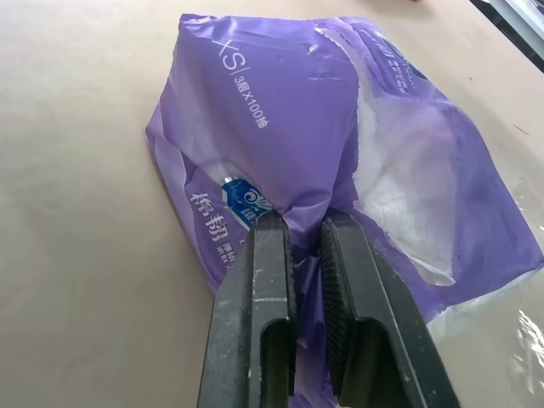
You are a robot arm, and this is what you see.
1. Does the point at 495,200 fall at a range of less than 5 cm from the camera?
no
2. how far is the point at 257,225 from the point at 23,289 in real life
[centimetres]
The distance of the point at 23,289 from the point at 257,225 is about 6.9 cm.
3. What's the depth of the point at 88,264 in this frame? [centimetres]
Seen from the camera, the point at 88,264 lies at a depth of 10.3 cm.
